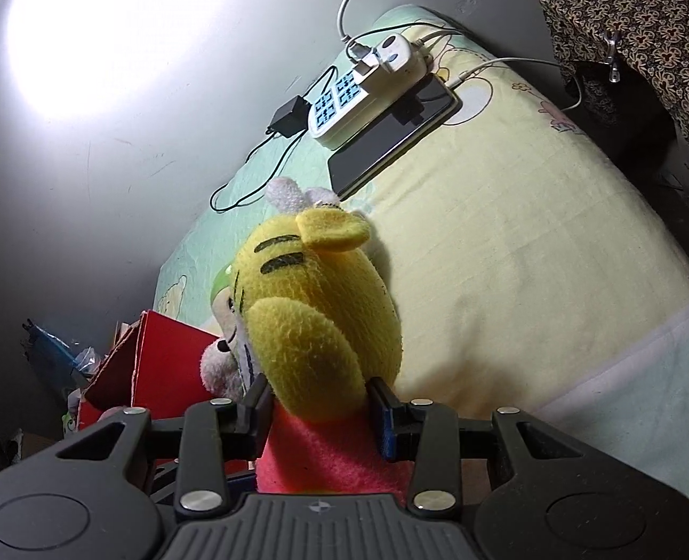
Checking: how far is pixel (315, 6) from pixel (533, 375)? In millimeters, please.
about 601 millimeters
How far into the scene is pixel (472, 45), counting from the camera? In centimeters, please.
about 37.8 centimeters
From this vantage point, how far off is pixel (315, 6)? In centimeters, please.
about 52.4 centimeters
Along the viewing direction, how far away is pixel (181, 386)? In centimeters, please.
about 35.8 centimeters
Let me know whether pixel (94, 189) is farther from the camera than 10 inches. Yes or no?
yes
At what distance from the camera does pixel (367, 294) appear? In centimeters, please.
about 14.1 centimeters
